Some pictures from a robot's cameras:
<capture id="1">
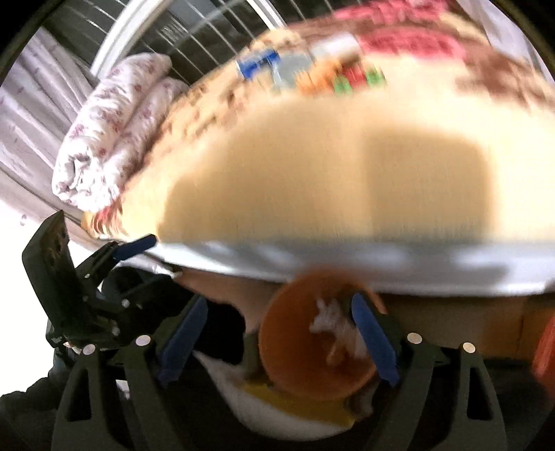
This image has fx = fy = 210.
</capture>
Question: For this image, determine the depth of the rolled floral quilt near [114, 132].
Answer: 43.3 centimeters

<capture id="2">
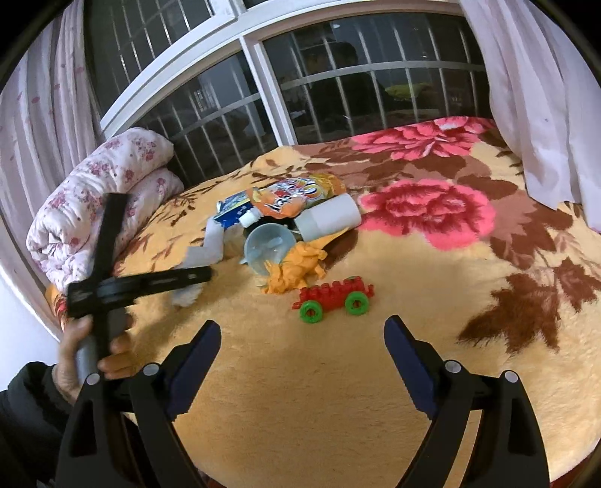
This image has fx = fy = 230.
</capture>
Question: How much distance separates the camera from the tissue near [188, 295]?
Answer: 23.3 centimeters

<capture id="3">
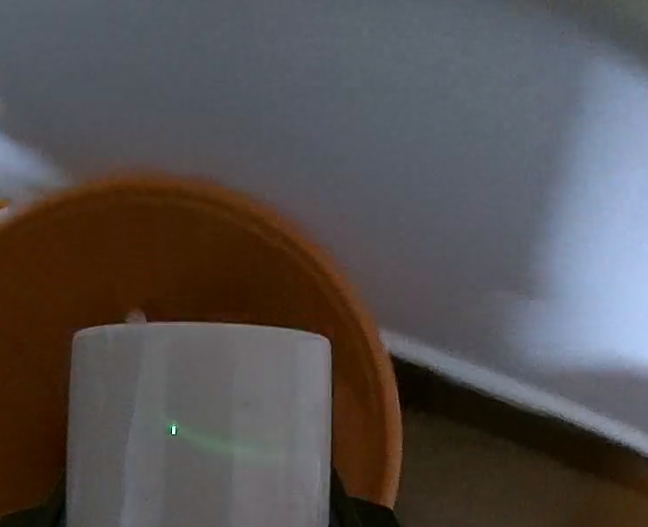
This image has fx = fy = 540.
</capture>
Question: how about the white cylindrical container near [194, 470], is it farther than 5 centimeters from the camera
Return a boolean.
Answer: true

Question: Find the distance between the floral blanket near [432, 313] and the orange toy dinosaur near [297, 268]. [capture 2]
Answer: 14.0 centimeters

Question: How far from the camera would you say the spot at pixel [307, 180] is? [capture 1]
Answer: 15.5 centimeters

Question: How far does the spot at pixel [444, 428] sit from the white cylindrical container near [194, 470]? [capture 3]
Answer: 38.5 centimeters

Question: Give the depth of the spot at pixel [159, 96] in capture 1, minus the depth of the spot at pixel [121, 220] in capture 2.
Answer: 38.3 centimeters

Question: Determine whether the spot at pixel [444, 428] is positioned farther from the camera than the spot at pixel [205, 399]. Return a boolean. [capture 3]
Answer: true

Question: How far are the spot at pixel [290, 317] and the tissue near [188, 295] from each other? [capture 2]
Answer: 12.0 centimeters

